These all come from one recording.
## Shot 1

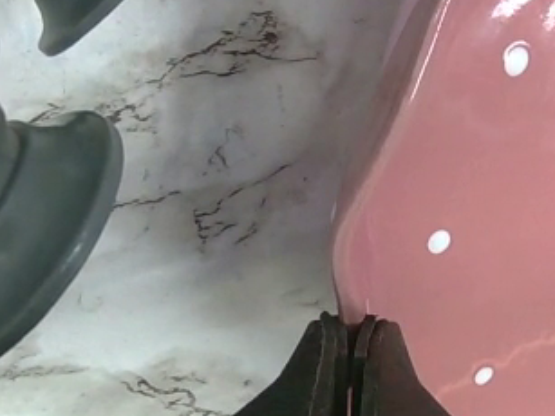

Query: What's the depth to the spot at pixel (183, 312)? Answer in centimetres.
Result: 18.8cm
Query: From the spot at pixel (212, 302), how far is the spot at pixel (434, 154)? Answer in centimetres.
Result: 7.6cm
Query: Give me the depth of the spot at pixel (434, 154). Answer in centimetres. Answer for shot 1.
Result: 14.6cm
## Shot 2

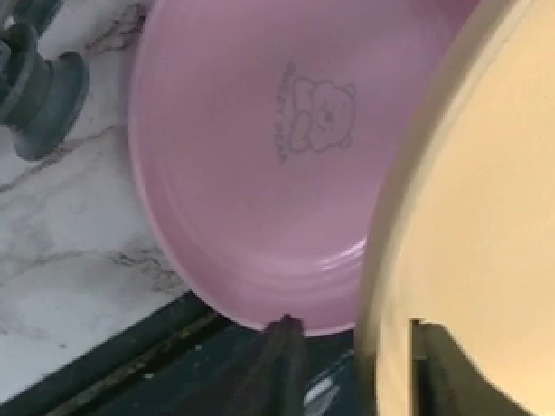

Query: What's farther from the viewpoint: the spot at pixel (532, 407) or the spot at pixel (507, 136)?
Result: the spot at pixel (507, 136)
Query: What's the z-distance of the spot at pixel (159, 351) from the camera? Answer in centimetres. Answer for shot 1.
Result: 18.9cm
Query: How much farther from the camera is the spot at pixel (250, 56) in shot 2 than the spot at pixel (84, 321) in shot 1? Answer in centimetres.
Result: 12.6cm
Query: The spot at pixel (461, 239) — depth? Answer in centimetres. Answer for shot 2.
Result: 15.3cm
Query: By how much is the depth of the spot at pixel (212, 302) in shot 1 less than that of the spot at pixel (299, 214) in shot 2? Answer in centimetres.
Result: 15.0cm
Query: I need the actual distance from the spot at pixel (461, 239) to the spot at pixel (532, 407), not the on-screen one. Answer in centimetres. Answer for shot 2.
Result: 6.8cm
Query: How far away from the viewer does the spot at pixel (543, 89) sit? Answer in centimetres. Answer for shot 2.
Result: 14.5cm
